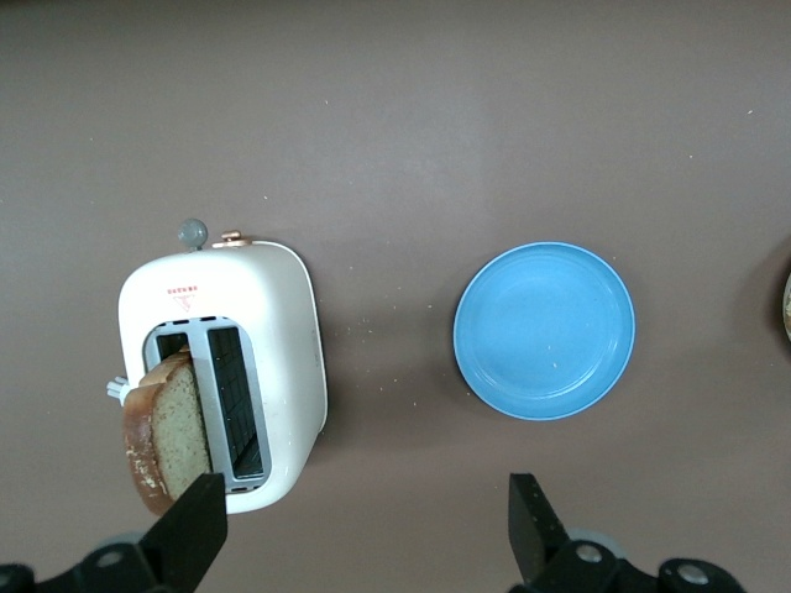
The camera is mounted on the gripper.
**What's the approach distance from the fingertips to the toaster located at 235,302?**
21.2 cm

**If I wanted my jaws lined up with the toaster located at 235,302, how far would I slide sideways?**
left: 11.8 cm

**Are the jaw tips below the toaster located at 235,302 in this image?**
yes

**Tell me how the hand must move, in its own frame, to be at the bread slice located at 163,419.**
left: 15.6 cm, down: 3.6 cm, forward: 16.9 cm

